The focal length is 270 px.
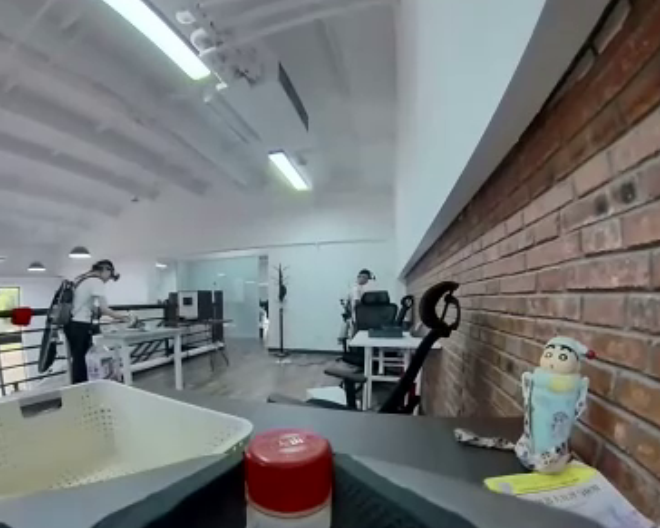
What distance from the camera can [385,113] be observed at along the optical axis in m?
3.12

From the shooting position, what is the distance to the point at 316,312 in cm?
510.6

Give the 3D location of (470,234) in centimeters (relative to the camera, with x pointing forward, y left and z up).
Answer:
(120.9, -63.0, 14.4)

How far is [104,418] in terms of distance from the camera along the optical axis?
33.9 cm

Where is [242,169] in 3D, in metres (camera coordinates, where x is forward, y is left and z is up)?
(5.005, 1.604, 1.823)

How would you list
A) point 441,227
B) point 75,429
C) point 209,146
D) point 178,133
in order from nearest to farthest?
point 75,429 → point 441,227 → point 178,133 → point 209,146

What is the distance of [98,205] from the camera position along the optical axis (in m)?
4.74

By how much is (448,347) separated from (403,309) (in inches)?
69.68

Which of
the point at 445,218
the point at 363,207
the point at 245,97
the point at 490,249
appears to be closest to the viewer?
the point at 490,249

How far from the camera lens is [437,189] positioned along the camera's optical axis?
1238mm

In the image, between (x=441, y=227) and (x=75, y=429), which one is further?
(x=441, y=227)

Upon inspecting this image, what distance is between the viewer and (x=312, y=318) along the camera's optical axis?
510.4cm

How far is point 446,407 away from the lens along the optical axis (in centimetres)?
141.2

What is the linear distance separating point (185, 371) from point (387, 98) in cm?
445.3

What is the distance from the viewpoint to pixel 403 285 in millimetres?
4849

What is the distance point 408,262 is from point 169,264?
15.495ft

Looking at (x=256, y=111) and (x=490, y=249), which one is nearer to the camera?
(x=490, y=249)

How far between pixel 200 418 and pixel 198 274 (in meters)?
5.86

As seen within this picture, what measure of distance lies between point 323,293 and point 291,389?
238.8cm

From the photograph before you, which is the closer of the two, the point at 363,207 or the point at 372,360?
the point at 372,360

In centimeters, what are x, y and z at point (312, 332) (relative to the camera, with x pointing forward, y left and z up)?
(506.7, 31.2, -129.8)

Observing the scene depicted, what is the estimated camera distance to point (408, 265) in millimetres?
3151

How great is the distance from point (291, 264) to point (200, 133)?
2.79 m
